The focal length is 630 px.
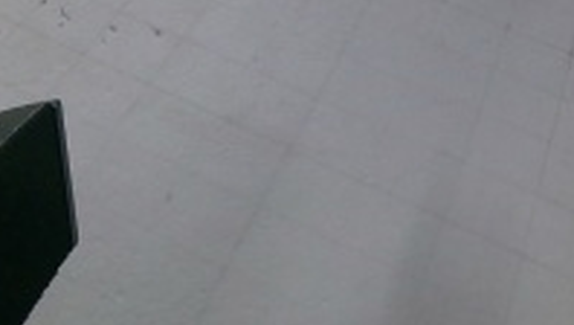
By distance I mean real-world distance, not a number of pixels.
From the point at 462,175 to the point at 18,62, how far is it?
0.452 feet

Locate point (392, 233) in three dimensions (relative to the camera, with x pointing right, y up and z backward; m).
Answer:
(0.029, -0.019, -0.175)

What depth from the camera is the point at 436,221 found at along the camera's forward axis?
17.8 cm

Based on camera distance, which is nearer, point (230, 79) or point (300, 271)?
point (300, 271)

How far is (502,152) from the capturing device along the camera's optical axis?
191 millimetres

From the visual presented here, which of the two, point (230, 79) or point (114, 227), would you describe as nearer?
point (114, 227)

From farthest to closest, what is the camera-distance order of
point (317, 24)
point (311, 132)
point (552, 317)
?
point (317, 24) > point (311, 132) > point (552, 317)

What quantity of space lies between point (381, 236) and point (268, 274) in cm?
3.3

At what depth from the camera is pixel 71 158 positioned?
17.8cm

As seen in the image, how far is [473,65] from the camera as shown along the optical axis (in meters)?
0.21

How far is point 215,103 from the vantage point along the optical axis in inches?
7.50

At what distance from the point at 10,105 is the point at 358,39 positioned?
0.358 ft

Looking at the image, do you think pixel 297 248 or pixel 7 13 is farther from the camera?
pixel 7 13

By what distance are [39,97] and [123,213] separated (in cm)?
4.6

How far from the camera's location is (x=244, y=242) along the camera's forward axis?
0.560 feet

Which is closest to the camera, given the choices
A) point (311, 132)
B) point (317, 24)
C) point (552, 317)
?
point (552, 317)

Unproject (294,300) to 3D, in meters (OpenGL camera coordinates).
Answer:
(0.002, -0.035, -0.165)

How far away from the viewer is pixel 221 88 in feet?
0.63

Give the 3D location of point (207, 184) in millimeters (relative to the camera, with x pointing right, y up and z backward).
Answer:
(-22, -6, -178)

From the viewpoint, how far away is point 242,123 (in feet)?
0.62

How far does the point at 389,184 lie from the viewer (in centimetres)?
18.2

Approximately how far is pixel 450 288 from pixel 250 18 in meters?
0.10
